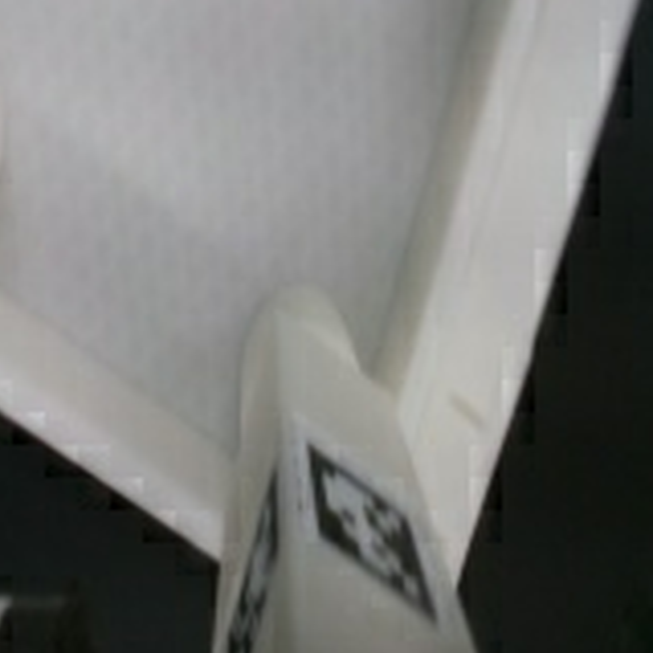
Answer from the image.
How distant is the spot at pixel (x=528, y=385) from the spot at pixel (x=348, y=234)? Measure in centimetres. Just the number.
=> 6.2
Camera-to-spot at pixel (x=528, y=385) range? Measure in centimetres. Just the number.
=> 19.7
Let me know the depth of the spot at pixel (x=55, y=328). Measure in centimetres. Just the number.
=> 17.5
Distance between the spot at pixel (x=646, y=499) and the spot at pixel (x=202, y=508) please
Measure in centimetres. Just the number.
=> 14.1
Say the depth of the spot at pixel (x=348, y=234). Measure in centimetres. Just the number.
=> 18.1
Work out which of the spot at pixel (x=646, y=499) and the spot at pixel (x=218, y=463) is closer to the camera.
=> spot at pixel (x=218, y=463)
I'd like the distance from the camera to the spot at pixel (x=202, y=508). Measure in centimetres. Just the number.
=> 16.2
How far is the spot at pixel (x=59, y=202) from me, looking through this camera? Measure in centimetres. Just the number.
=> 17.0
